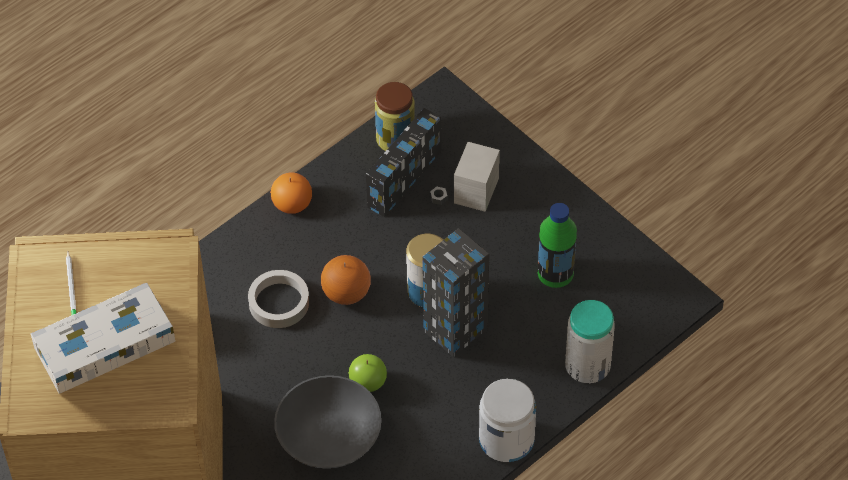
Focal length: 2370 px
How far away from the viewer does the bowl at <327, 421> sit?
370 cm
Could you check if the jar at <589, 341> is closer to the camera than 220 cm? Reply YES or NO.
NO
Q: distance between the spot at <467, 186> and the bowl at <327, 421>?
47 cm
